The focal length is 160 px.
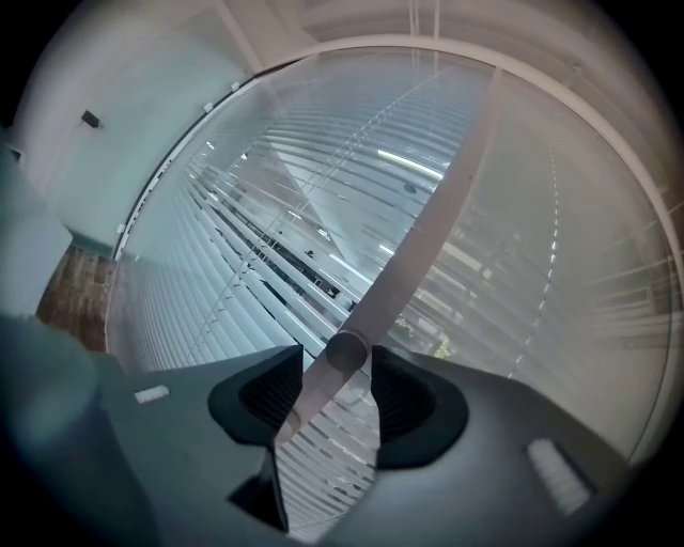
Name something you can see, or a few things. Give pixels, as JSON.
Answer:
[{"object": "small round knob", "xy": [345, 350]}]

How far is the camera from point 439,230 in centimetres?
12.3

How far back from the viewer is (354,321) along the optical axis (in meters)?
0.130

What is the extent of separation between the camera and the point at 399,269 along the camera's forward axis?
123 mm
